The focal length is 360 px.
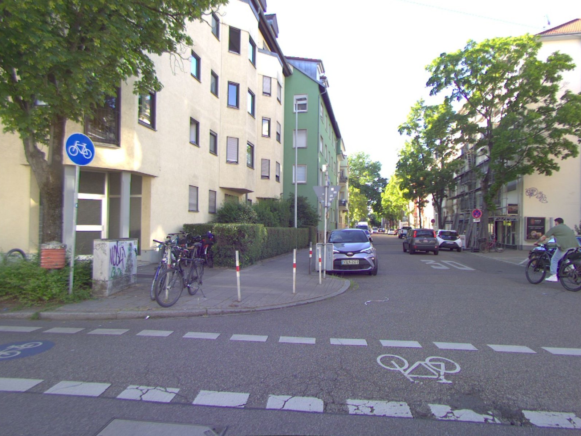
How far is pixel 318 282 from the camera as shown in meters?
9.27

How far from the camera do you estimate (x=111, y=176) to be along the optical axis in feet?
41.1

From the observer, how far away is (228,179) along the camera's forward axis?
18.0 meters

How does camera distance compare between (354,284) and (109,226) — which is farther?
(109,226)

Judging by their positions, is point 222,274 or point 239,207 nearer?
point 222,274

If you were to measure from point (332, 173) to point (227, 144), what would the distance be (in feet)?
95.8

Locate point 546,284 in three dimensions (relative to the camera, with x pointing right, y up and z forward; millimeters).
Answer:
(6769, -1699, 9507)

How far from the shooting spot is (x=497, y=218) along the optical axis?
29978mm

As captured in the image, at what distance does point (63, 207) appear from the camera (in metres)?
10.1

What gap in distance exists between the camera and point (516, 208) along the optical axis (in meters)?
25.9

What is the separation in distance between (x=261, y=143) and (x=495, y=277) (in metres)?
16.7

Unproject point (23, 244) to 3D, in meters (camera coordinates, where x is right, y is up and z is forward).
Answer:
(-7.57, -0.73, 10.06)

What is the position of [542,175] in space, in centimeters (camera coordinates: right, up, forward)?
(1769, 289, 2529)

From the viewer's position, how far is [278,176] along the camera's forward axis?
30.1 meters

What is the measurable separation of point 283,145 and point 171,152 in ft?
60.1

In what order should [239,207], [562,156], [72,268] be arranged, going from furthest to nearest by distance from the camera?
[562,156] → [239,207] → [72,268]

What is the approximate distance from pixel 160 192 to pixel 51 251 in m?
6.47

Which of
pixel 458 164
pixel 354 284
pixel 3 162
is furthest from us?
pixel 458 164

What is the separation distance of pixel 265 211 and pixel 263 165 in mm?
5809

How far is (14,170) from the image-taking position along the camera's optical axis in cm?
1012

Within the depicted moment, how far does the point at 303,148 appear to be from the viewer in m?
30.7

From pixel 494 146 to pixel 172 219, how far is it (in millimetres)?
19961

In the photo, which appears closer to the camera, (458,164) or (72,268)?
(72,268)
